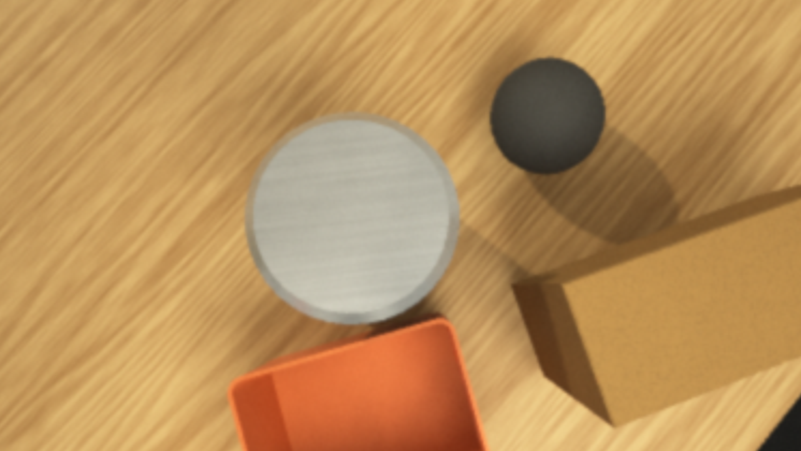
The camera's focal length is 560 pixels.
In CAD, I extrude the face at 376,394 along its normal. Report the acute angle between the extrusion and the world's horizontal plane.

Approximately 90 degrees.

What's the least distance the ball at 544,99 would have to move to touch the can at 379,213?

Approximately 0.040 m.

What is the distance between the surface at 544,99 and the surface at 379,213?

Approximately 0.106 m.

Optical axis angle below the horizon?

Approximately 84 degrees.

